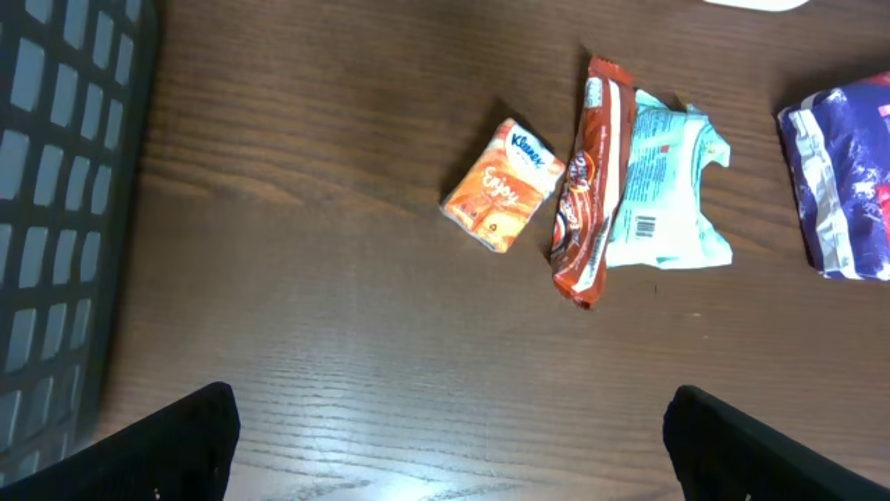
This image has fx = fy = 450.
If the barcode seen at (644,220) had to go to where the teal packet seen at (665,237) is, what would the move be in the camera's left/right, up/down and forward/back directions? (Unit: inches) Positive means right and up and forward.
Answer:
(+0.5, -0.4, -0.1)
What should the robot do to move the brown snack bar seen at (598,166) to where the barcode seen at (644,220) is? Give the distances along the camera's left/right, up/down and forward/back. (Unit: inches) Positive means right and up and forward.
Answer:
(+1.2, -1.4, +0.0)
